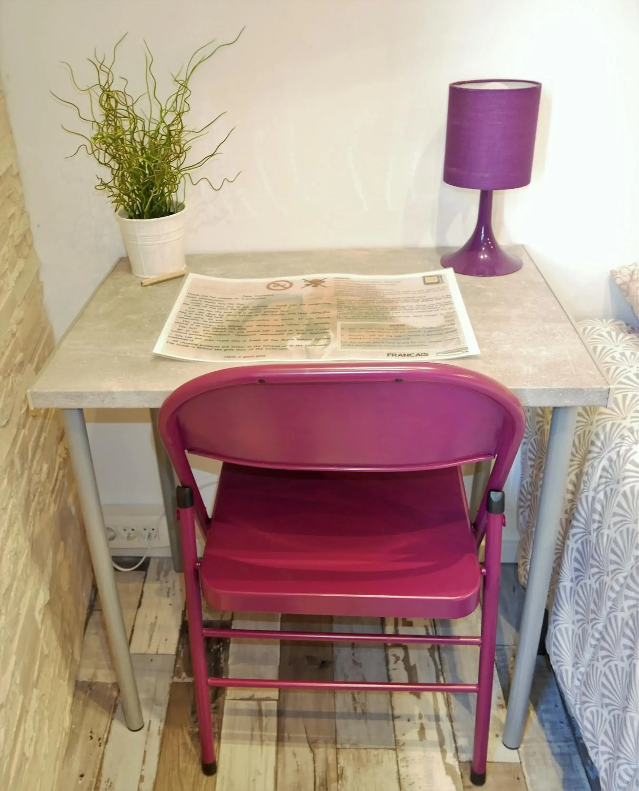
### What's the distance to the desk from the camera position, in cm? Digits only.
143

### Guess how far the pink folding chair is from the lens. Measure in cm. Digits only.
158

### Roughly how far is the desk located at (147,379) from the point at (269,175) in the actual scene, in cm? Digits only.
50

### Measure the straight-line distance from the purple table lamp located at (489,159) to the pink folding chair located at (342,509). Measure in cm. Digits only.
55

### What's the camera depth reading for the white ceramic plant pot, in cm? Digits only.
168

### What depth would a depth sensor at the camera report for the white paper leaflet, in cm? Digits only.
155

### I need to know which of the point at (396,339) and the point at (269,175) is farther from the camera.
point at (269,175)

### From this vantage point, how far off is the purple table lamp, in cm? Digits only.
159

